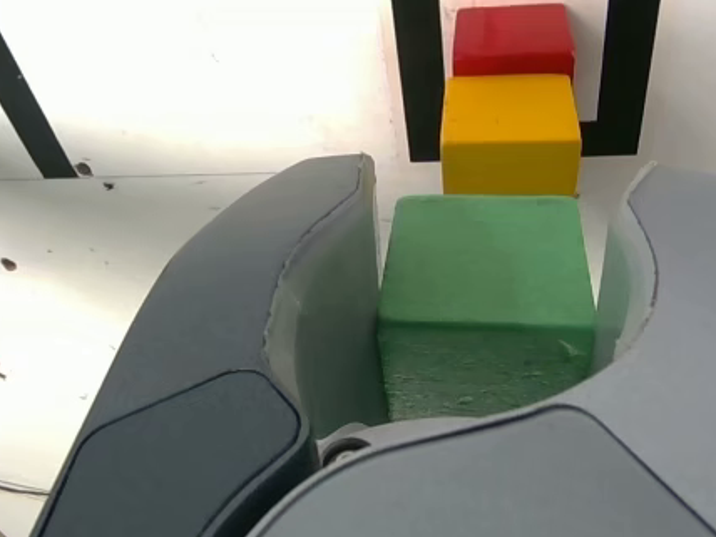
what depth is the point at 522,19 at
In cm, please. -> ~22.5 cm
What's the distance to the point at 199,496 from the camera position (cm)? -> ~6.6 cm
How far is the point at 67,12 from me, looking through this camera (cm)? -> ~26.4 cm
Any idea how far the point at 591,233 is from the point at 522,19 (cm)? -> ~12.0 cm
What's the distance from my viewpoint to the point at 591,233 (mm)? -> ~306 mm
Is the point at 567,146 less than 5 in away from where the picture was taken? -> no
